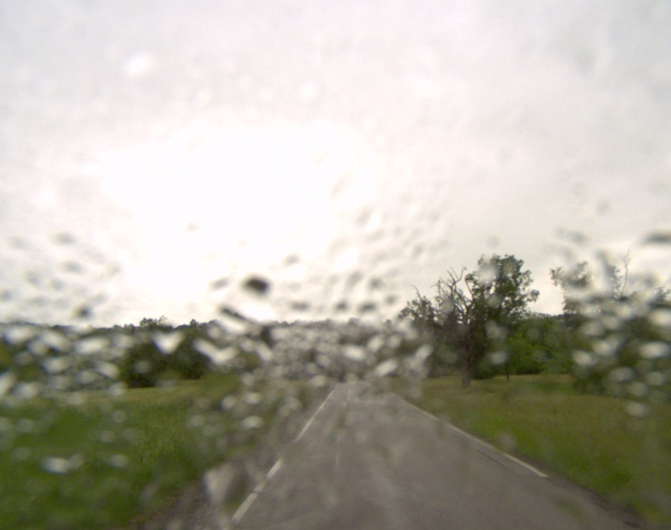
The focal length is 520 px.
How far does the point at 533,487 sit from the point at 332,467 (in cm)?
346

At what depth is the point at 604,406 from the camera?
20585 mm

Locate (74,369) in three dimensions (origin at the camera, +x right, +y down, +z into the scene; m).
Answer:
(-36.26, 14.42, 70.97)

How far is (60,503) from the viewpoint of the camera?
517 centimetres

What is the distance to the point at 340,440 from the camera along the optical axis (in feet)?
41.2

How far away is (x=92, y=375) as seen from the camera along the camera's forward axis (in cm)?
7266

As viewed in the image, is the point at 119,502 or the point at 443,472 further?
the point at 443,472

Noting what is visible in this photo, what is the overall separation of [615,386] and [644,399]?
5.03 meters

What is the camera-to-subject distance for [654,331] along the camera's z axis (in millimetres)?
27961

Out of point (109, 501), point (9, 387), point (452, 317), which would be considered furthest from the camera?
point (9, 387)

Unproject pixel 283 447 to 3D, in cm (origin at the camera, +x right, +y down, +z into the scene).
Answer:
(-127, 442, 1206)

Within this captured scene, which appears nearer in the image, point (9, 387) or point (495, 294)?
point (495, 294)

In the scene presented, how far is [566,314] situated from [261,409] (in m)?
19.8

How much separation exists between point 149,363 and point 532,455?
6888 cm

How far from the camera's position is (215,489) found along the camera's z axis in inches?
293

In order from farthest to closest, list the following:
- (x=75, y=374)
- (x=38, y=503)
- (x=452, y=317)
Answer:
(x=75, y=374) > (x=452, y=317) > (x=38, y=503)

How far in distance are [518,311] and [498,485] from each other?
27992 mm

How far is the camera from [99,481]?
6085 mm

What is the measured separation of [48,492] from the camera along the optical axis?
5.93m

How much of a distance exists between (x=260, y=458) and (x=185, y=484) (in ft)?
10.4

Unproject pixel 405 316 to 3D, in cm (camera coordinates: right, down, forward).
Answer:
(510, 381, 3778)

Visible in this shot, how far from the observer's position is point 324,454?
10281mm

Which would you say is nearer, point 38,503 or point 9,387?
point 38,503
